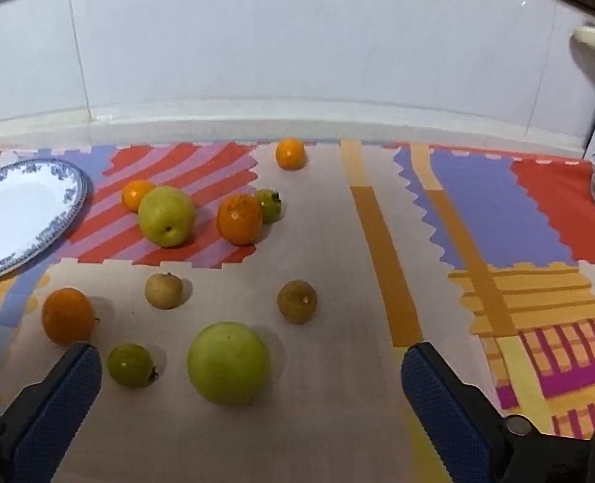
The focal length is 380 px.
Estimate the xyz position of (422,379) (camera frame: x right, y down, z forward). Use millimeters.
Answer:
(36, 38, 97)

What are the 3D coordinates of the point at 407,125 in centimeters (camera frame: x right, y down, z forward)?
(13.6, -13.9, 42.8)

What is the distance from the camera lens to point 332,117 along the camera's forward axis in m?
0.423

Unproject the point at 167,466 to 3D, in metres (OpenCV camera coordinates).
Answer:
(-0.069, 0.127, 0.175)

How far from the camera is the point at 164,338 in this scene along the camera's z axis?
24.0 cm

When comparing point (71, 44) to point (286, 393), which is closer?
point (286, 393)

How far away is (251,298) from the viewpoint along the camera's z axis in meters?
0.274

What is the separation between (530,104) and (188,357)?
509 millimetres

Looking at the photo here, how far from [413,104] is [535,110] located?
0.634ft

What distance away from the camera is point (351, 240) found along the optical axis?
329 millimetres

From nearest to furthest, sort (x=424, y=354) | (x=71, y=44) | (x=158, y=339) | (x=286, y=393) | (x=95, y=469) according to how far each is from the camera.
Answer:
1. (x=424, y=354)
2. (x=95, y=469)
3. (x=286, y=393)
4. (x=158, y=339)
5. (x=71, y=44)

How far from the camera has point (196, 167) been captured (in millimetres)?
405

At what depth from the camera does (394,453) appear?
192 mm

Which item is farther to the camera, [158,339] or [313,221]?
[313,221]

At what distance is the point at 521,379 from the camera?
9.00 inches

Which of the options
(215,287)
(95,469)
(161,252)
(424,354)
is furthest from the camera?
(161,252)

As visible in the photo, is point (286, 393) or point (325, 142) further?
point (325, 142)

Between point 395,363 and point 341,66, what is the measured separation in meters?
0.316

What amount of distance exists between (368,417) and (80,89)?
456 millimetres

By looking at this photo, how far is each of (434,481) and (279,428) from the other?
0.328 feet

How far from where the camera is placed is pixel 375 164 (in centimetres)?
42.6

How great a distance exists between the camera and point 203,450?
0.608 ft

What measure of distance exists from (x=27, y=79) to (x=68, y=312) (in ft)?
1.138
